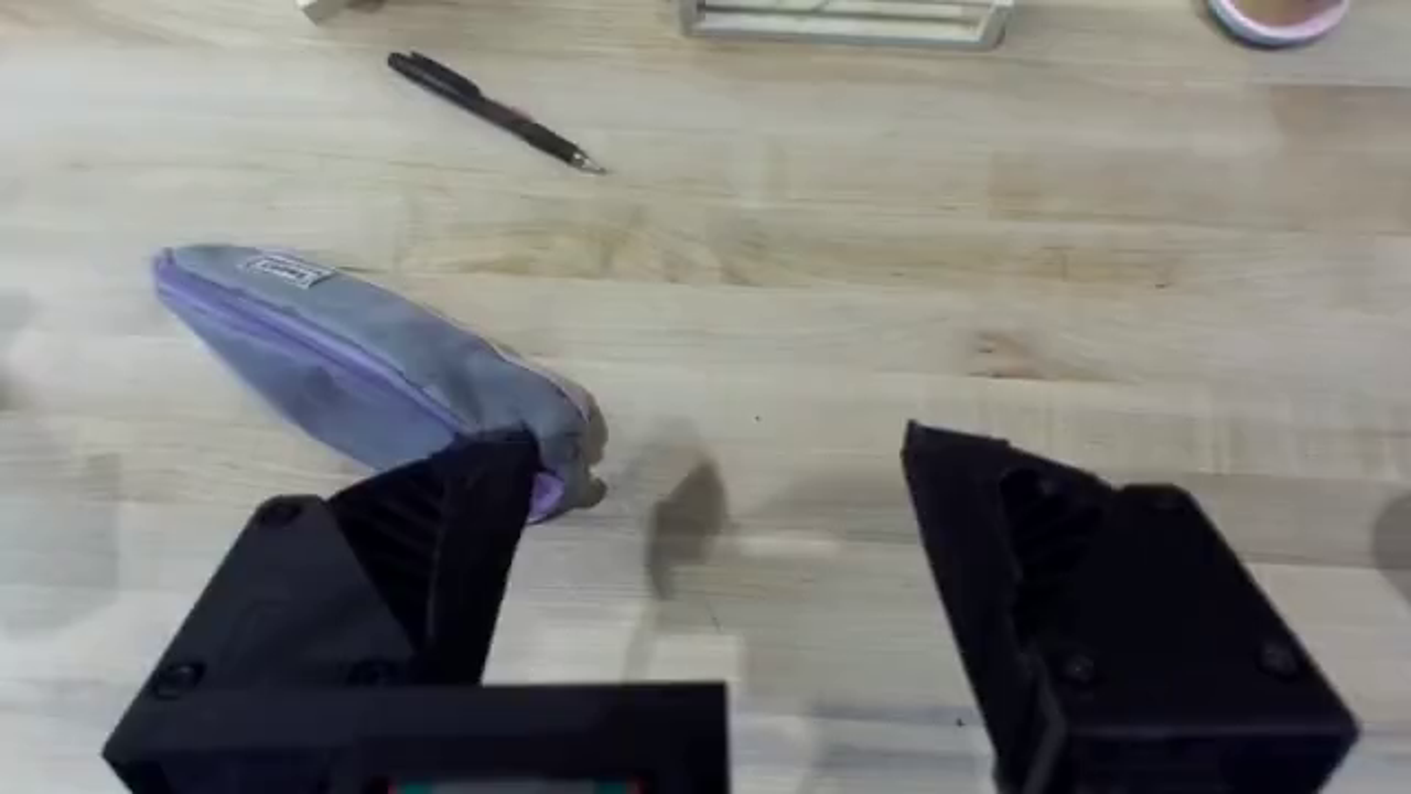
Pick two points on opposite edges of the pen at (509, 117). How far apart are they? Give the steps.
Real span ≈ 14.3 cm
Edge pixels: (392, 54), (606, 169)
Span in the image = √((606 − 392)² + (169 − 54)²) = 243 px
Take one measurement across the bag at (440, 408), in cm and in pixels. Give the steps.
Real span ≈ 23.0 cm
Edge pixels: (155, 266), (601, 489)
Span in the image = √((601 − 155)² + (489 − 266)²) = 499 px
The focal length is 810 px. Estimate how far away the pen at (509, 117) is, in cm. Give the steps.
Distance from the camera = focal length × real span / span in the image = 810 × 14.3 / 243 = 47.7 cm
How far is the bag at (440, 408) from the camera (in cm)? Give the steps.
Distance from the camera = focal length × real span / span in the image = 810 × 23.0 / 499 = 37.3 cm
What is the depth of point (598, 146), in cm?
46.6
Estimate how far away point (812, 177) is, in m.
0.460
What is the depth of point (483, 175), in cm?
46.5
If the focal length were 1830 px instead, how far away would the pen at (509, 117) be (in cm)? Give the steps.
Distance from the camera = focal length × real span / span in the image = 1830 × 14.3 / 243 = 107.7 cm
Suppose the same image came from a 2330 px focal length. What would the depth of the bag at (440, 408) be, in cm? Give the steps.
Distance from the camera = focal length × real span / span in the image = 2330 × 23.0 / 499 = 107.4 cm
